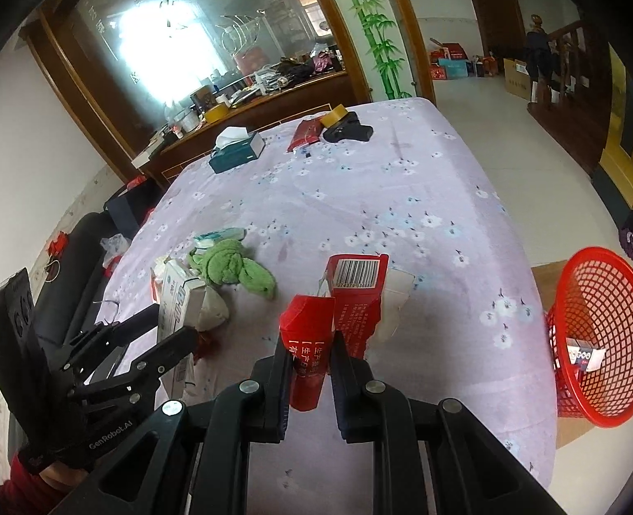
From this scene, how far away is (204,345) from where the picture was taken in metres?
0.29

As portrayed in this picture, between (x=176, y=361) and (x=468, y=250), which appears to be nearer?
(x=176, y=361)

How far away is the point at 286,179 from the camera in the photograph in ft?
1.64

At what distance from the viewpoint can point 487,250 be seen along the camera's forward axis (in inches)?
9.87

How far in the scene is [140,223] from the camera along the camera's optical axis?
1.15 metres

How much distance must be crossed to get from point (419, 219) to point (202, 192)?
1.852 feet

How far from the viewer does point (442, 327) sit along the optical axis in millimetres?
223

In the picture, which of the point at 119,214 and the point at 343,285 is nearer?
the point at 343,285

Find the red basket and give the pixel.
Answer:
(592,342)

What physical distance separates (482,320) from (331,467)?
201mm

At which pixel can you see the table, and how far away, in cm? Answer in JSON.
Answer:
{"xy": [395, 201], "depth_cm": 35.5}

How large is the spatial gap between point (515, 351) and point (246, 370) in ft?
0.96

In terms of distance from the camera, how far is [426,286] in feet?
0.84

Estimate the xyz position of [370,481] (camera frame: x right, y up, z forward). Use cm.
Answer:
(5.0, -19.2, 15.0)

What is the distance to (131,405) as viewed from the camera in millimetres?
86

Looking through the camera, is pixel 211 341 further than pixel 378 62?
No

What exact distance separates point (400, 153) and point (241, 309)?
1.267 feet

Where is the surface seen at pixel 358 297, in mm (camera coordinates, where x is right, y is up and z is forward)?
(23, -22, 137)

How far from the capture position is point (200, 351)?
0.947 feet

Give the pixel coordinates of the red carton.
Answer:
[337, 313]
